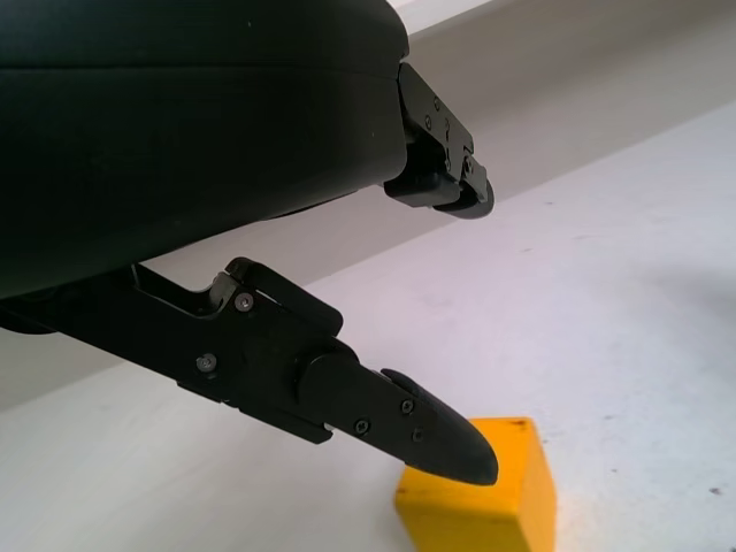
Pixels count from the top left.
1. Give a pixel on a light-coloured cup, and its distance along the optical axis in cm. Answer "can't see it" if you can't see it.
can't see it
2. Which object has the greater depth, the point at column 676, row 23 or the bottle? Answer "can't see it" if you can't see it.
can't see it
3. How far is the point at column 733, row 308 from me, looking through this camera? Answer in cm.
about 24.0 cm
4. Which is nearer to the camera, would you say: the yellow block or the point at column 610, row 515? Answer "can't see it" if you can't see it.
the yellow block
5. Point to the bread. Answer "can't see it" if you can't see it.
can't see it
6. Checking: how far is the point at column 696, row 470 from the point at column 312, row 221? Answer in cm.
about 39.8 cm
